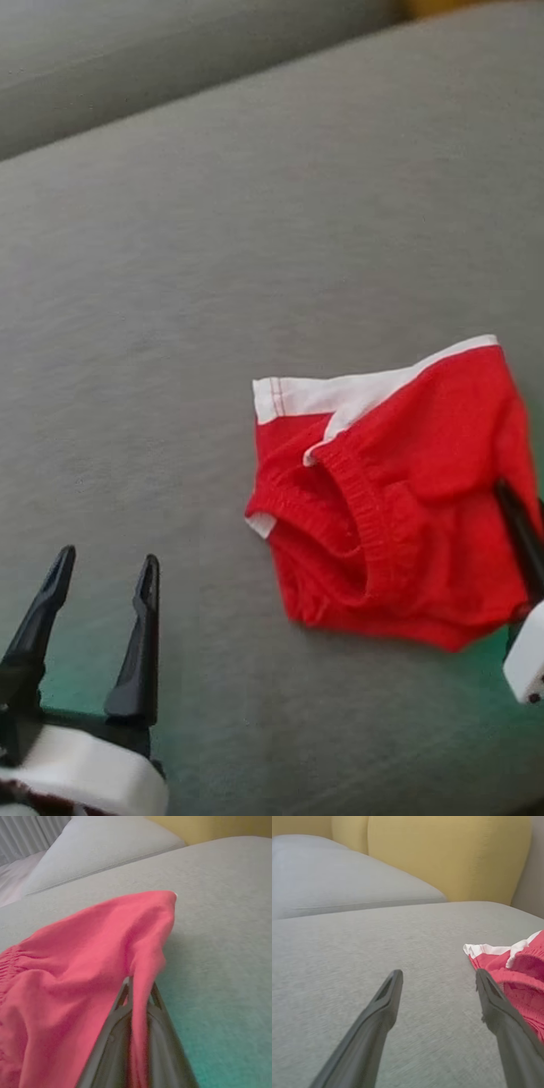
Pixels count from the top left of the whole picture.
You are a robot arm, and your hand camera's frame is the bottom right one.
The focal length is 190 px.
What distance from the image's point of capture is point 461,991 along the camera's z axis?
0.20m

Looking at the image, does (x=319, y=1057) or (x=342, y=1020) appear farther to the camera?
(x=342, y=1020)

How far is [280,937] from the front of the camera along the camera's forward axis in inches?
10.65

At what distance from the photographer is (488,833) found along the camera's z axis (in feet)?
1.94

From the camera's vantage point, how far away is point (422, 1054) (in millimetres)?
141

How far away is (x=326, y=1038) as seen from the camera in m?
0.15

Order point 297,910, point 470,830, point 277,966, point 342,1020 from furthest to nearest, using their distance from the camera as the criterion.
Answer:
point 470,830, point 297,910, point 277,966, point 342,1020

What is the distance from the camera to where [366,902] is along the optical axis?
0.57 meters

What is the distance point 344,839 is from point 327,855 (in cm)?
110.4

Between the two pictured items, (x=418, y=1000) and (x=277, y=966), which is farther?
(x=277, y=966)

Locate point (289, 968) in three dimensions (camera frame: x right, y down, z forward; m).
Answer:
(-0.124, 0.017, 0.214)

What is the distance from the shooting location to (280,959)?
22.7cm

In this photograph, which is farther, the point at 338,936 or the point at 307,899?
the point at 307,899

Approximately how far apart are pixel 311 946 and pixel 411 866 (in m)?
0.85

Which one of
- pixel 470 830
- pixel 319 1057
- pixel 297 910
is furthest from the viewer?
pixel 470 830

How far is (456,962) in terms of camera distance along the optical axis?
9.36 inches

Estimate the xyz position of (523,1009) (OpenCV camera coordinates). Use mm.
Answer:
(116, 58, 167)

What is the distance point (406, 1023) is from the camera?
0.530ft

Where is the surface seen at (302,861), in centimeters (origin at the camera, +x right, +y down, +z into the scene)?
(-43.3, -37.5, 84.5)

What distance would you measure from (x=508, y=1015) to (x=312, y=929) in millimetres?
296

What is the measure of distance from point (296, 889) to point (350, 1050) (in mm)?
612

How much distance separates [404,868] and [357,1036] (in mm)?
1087

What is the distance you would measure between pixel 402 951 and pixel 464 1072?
15.8cm
